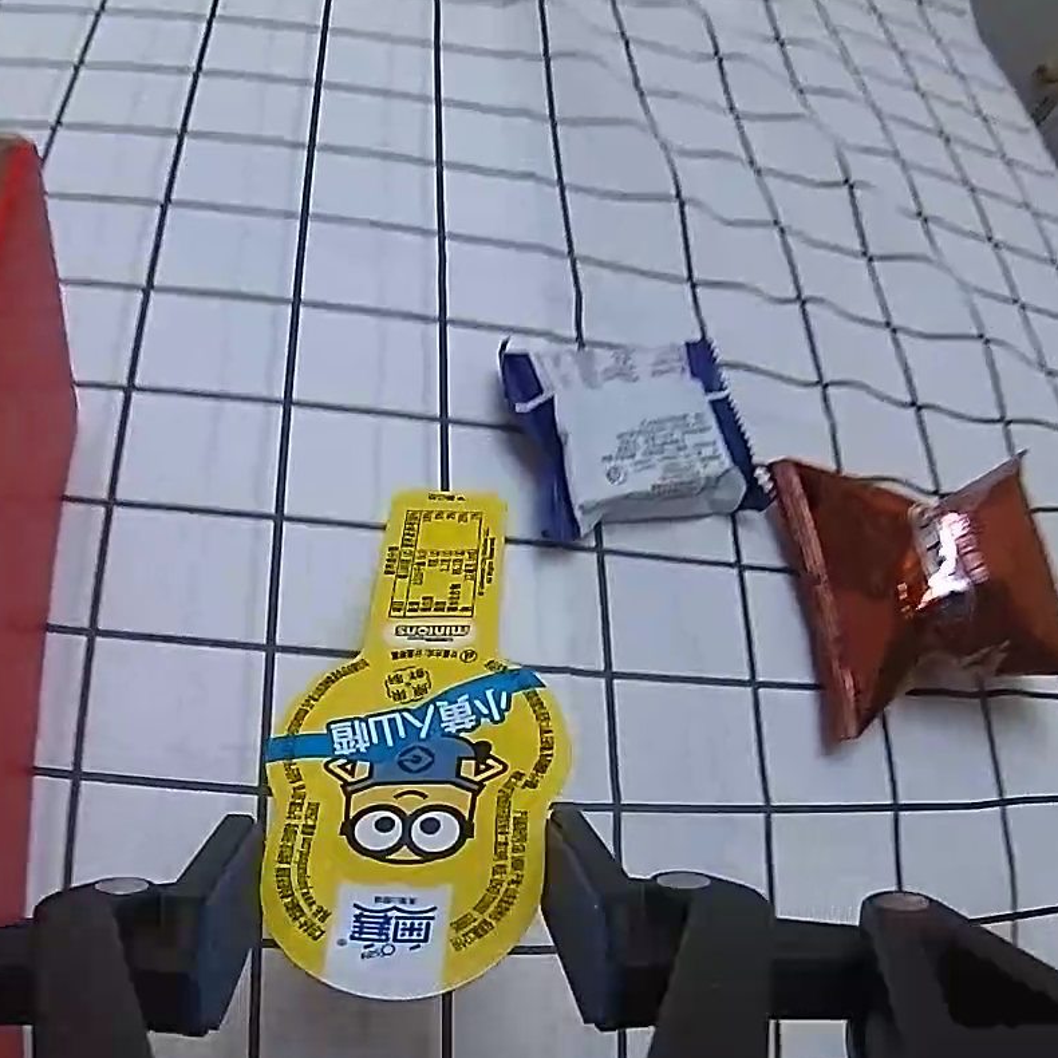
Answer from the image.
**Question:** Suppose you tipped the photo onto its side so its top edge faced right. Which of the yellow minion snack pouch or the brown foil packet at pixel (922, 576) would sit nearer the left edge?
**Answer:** the yellow minion snack pouch

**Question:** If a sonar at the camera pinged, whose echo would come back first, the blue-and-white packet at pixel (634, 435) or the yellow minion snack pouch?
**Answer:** the yellow minion snack pouch

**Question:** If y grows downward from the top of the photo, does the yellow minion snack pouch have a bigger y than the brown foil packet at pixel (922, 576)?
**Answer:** yes

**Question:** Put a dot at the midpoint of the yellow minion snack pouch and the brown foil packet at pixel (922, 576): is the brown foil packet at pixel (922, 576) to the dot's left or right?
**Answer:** right

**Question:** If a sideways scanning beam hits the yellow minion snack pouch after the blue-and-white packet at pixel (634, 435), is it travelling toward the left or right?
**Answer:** left

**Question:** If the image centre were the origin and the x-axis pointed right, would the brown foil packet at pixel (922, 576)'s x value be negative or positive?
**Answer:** positive

